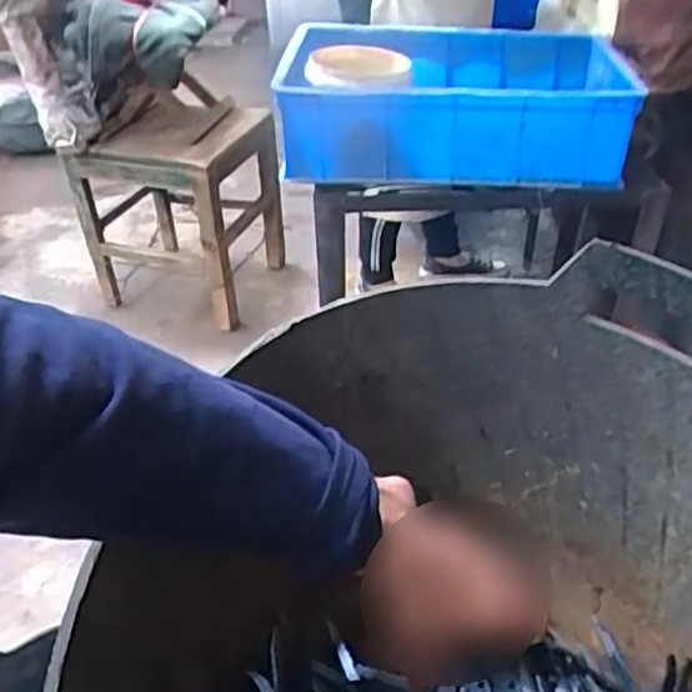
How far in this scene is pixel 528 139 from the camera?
1.086 meters

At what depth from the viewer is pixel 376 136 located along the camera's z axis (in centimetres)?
112.0

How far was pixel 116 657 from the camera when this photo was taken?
1.177 feet

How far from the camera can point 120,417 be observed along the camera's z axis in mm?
274

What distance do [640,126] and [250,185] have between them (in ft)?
5.414

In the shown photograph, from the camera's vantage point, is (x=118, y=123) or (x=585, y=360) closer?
(x=585, y=360)

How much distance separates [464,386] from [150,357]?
257 millimetres

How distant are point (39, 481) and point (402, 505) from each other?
0.702 ft

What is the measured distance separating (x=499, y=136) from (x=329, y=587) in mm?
780

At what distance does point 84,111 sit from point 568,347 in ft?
5.750

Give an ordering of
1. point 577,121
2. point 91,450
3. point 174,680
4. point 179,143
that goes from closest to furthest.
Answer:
point 91,450 < point 174,680 < point 577,121 < point 179,143

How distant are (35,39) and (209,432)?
1.795 meters

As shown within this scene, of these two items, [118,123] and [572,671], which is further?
[118,123]

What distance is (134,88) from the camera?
1869 mm

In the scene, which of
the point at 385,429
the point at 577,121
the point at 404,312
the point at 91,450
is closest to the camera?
the point at 91,450

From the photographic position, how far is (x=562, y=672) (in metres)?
0.474

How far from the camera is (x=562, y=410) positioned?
1.612 ft

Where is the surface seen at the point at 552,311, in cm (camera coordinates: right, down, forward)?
(12.8, -2.1, 46.1)

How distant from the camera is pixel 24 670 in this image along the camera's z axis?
1.026 meters

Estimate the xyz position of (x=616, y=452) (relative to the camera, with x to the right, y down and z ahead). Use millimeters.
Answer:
(175, 69, 481)

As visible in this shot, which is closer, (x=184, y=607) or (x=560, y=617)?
(x=184, y=607)

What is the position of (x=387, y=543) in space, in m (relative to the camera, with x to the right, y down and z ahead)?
(0.022, 0.106, 0.397)

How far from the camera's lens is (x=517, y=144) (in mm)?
1096
